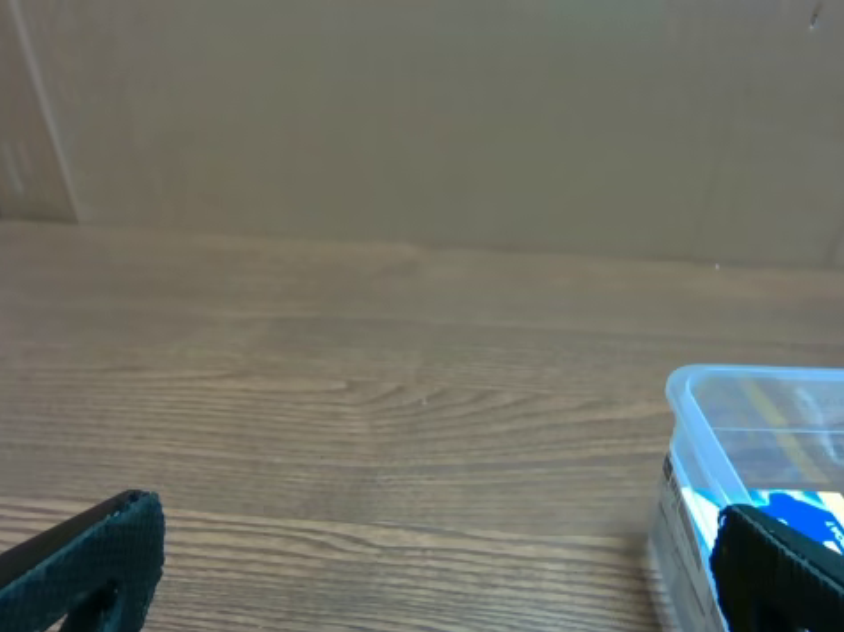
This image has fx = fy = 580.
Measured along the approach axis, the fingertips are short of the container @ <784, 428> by 154 millimetres.
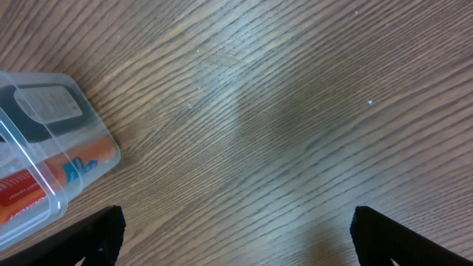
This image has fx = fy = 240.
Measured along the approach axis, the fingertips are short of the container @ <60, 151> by 103 millimetres.
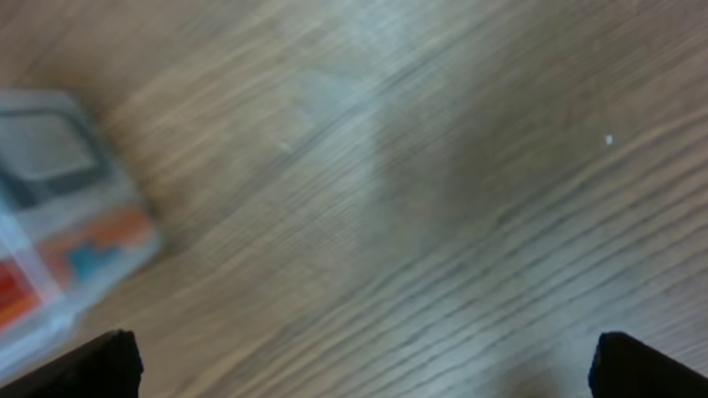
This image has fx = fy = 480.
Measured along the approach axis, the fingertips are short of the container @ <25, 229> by 108 millimetres.
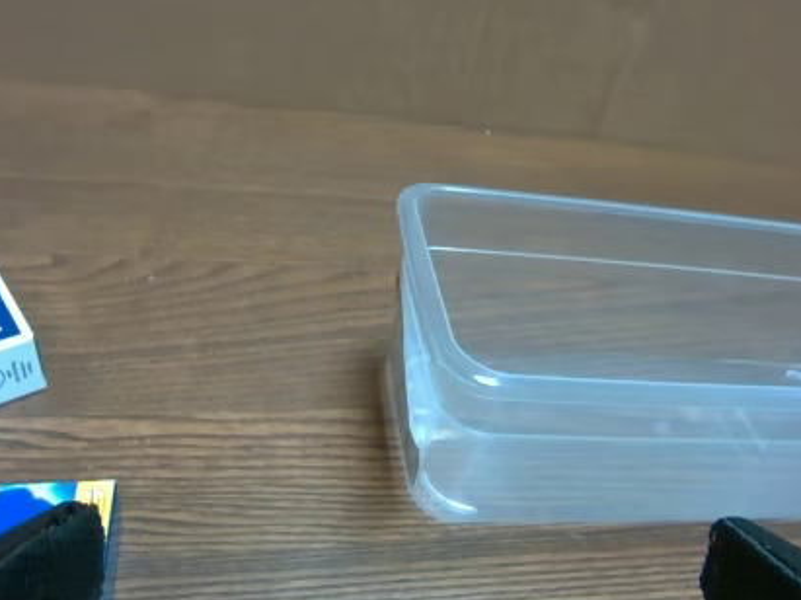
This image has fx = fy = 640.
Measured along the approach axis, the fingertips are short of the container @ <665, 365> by 268 millimetres.
